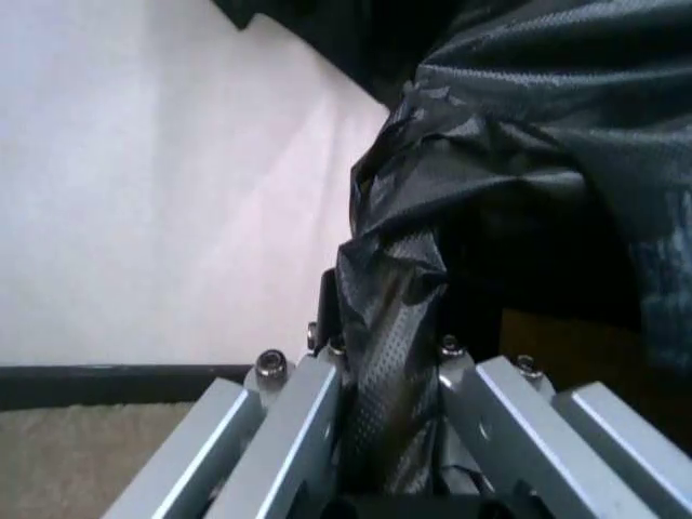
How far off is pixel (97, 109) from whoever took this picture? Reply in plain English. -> It's roughly 29.3 cm from the lens.
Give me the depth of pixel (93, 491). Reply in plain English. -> 39.0 cm from the camera.
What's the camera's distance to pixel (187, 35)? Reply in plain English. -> Approximately 29.4 cm.
